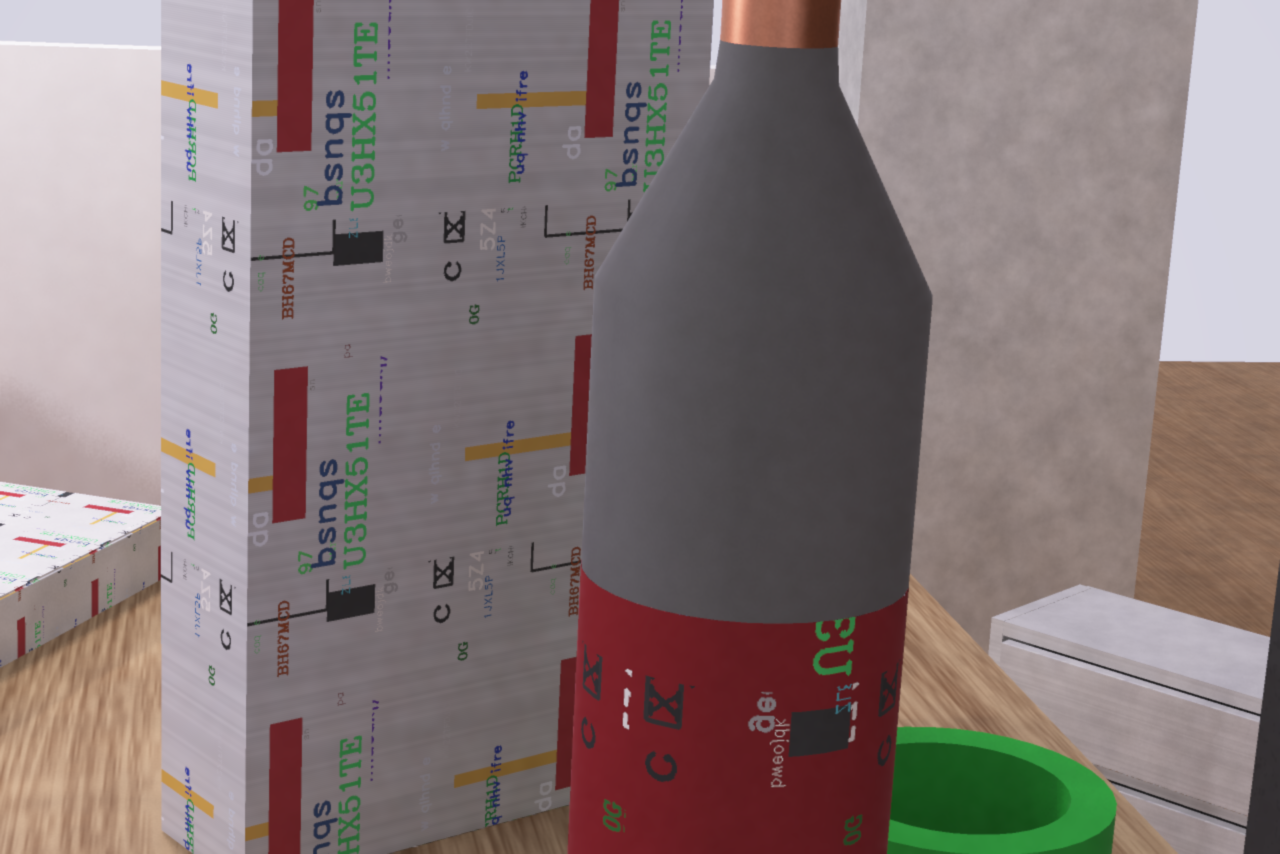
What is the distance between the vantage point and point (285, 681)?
2.457 ft

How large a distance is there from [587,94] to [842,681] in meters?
0.27

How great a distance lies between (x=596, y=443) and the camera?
59.2 centimetres

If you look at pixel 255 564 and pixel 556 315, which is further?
pixel 556 315

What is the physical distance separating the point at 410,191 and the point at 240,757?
19.2 cm

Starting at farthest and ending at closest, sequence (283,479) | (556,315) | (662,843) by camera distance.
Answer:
(556,315) → (283,479) → (662,843)

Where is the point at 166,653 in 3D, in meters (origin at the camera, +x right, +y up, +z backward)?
(-0.161, -0.077, -0.782)

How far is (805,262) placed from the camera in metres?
0.56

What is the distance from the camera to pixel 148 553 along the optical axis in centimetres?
105.5

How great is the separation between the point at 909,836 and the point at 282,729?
0.678ft

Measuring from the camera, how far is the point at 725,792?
1.918 ft

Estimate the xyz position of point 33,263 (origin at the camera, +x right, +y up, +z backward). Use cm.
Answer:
(-37.6, 10.1, -142.1)

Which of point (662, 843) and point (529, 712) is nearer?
point (662, 843)

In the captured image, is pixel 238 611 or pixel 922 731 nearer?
pixel 238 611

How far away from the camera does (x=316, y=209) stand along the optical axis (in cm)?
71.7

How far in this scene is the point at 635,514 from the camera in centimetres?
57.9

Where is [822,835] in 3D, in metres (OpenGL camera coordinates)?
(0.047, -0.106, -0.594)

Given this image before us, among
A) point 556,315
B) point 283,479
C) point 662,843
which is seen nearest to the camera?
point 662,843

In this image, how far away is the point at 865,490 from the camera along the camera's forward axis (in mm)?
574

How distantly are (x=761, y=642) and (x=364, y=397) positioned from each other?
0.22 metres

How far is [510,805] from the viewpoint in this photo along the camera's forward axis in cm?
82.2

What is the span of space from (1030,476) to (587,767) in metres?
2.83

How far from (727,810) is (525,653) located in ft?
0.77
